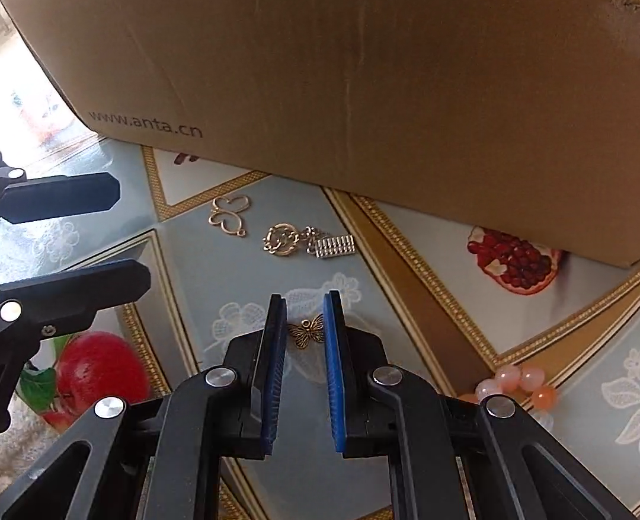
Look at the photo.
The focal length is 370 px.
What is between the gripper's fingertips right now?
A small butterfly-shaped piece

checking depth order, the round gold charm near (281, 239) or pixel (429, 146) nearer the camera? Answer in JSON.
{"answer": "pixel (429, 146)"}

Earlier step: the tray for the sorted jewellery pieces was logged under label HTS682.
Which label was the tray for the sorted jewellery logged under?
HTS682

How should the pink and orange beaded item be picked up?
Grip it gently and lift it slowly so the beads aren't pulled apart.

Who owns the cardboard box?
Can't tell from the photo

